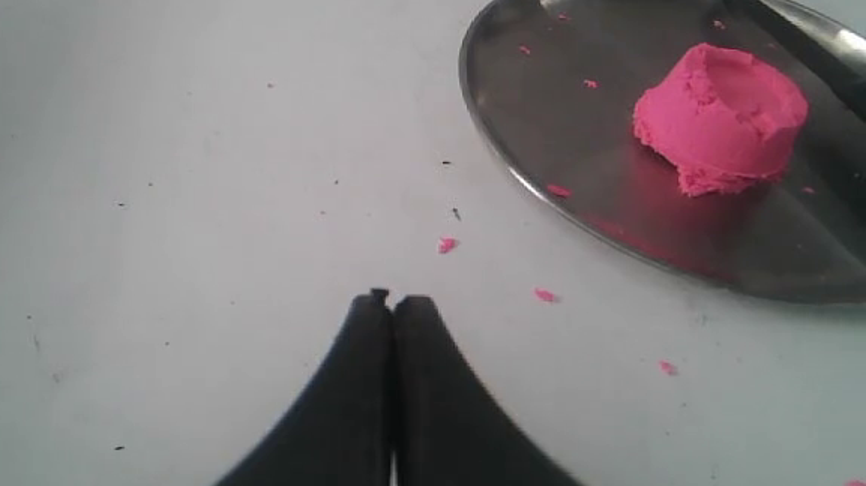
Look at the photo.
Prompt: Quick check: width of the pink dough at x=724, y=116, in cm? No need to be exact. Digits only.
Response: 7

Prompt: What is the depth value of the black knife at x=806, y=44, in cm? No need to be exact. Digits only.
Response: 45

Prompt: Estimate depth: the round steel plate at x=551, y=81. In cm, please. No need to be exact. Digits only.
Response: 40

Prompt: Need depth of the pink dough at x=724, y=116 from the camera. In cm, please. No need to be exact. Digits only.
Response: 33

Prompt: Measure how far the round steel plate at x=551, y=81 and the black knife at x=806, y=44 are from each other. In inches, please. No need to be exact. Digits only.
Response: 7

